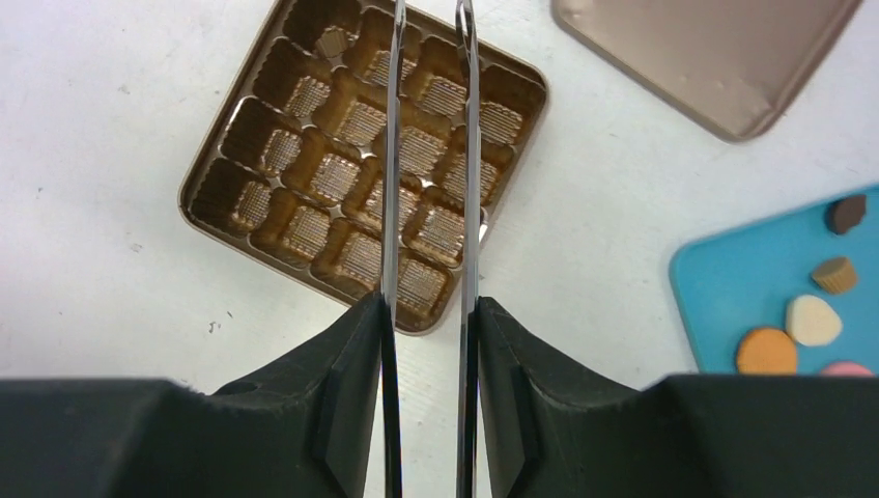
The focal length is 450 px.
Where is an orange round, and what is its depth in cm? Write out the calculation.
Location: (767, 348)
Edges: (738, 350), (796, 350)
Span in the image = 796 − 738 = 58 px
Physical span ≈ 4.0 cm
Distance = focal length × physical span ÷ span in the image = 450 × 4.0 ÷ 58 = 31.0 cm
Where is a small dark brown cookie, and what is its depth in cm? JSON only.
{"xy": [847, 212], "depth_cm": 31.3}
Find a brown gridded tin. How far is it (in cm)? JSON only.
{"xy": [282, 184], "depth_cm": 31.8}
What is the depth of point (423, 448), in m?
0.33
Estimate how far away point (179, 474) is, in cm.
3.6
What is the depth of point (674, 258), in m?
0.32
